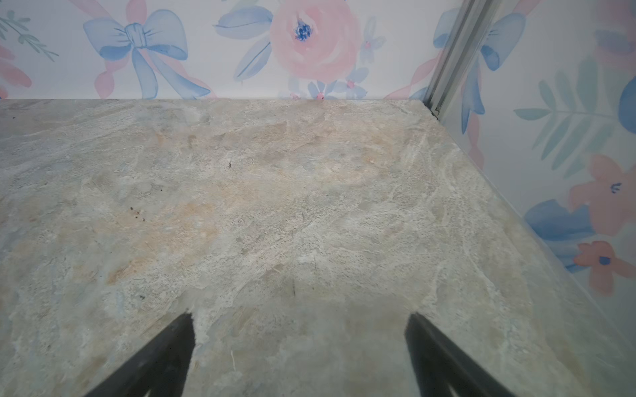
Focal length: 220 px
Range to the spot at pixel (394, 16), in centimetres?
35.0 cm
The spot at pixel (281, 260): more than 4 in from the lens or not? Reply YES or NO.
YES
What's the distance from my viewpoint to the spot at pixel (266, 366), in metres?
0.148 m
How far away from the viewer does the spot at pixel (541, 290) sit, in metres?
0.195 m
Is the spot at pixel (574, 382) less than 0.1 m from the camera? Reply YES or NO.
NO
